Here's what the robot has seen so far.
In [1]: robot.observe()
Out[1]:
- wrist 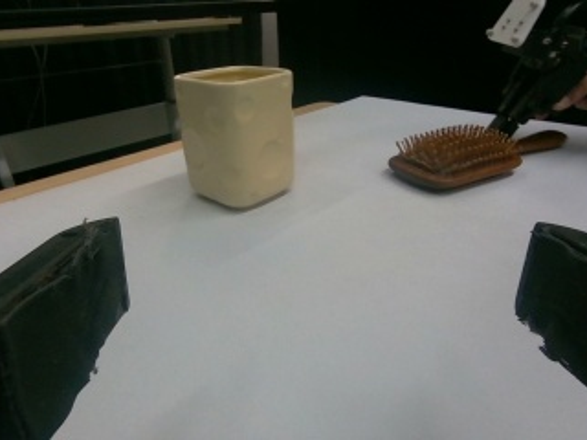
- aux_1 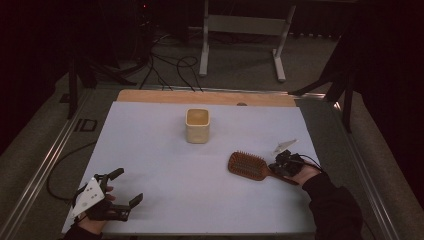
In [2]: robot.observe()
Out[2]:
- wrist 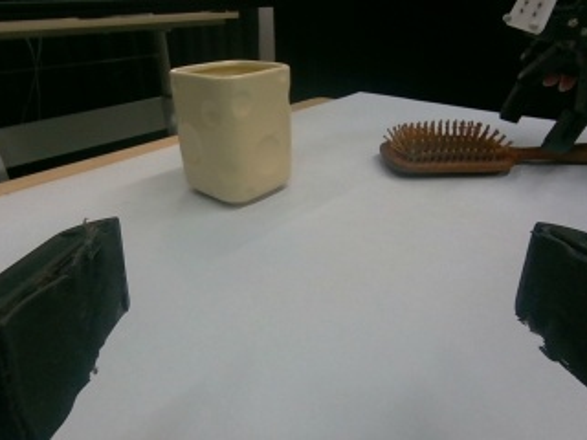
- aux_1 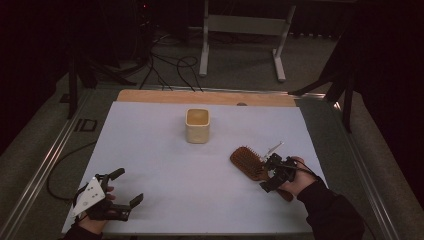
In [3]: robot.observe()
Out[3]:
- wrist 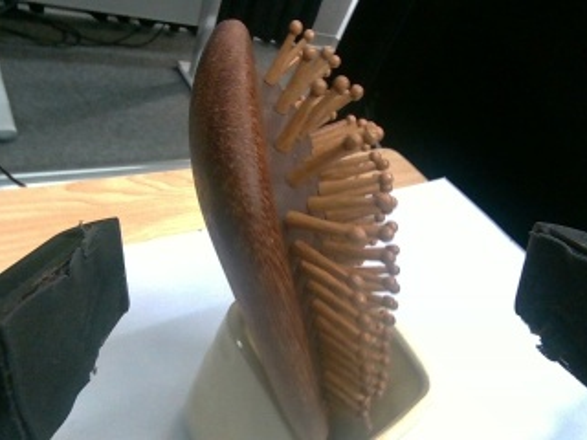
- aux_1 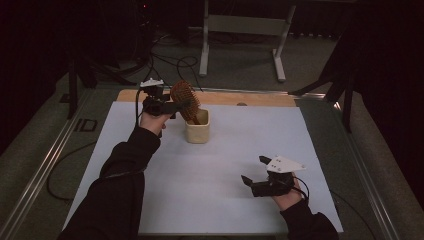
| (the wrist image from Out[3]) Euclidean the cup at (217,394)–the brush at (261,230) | 14.2 centimeters |
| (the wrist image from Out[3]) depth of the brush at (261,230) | 6.5 centimeters |
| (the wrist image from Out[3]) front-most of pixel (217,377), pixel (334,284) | pixel (334,284) |
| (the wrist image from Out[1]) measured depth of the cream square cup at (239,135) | 31.5 centimeters |
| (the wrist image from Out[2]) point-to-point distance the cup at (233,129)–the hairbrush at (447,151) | 21.9 centimeters |
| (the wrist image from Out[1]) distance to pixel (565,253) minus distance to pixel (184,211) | -28.1 centimeters |
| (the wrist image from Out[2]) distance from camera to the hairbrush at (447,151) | 40.1 centimeters |
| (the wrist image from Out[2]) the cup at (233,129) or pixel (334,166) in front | the cup at (233,129) |
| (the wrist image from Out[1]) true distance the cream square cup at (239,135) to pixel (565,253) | 26.8 centimeters |
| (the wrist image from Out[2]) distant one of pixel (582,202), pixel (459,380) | pixel (582,202) |
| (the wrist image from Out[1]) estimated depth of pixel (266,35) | 240.4 centimeters |
